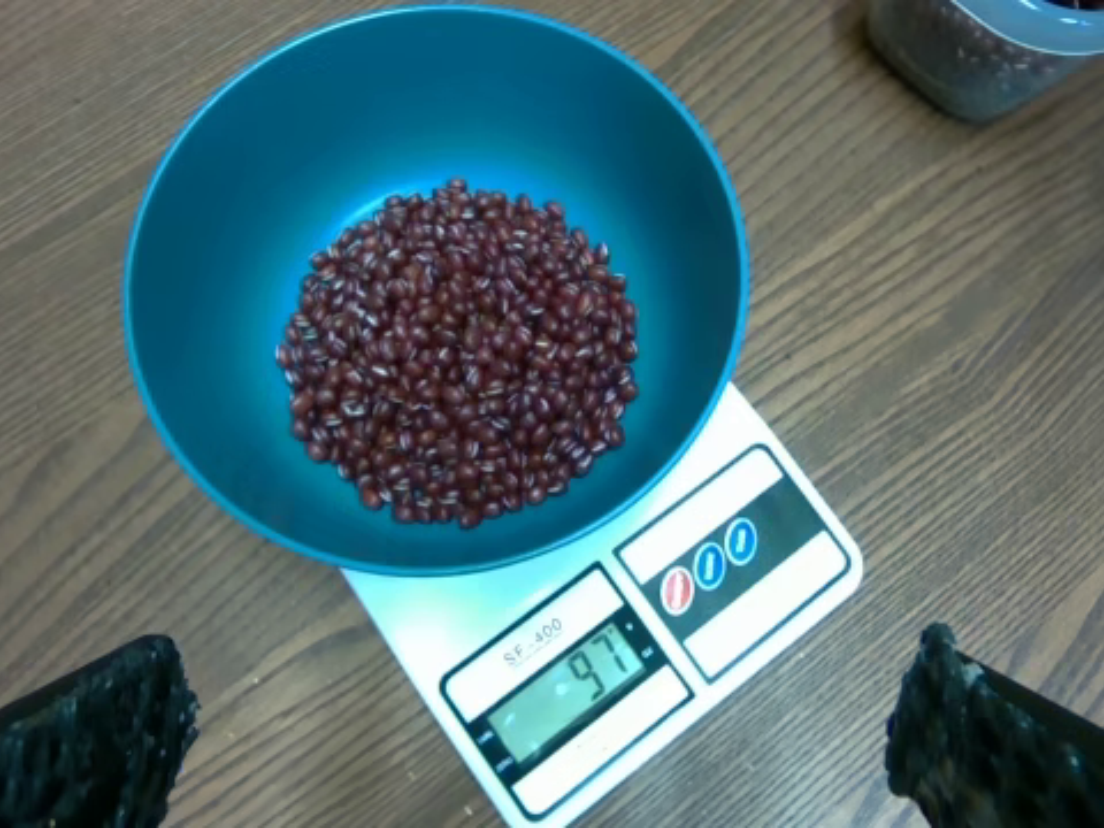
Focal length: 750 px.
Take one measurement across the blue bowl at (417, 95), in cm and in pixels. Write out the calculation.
Actual span ≈ 16.6 cm
Opposite edges: (123, 290), (748, 290)
Span in pixels = 748 − 123 = 625 px
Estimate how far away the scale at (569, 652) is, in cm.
26.1
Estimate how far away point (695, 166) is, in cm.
21.7
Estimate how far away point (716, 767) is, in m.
0.261
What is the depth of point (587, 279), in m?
0.262
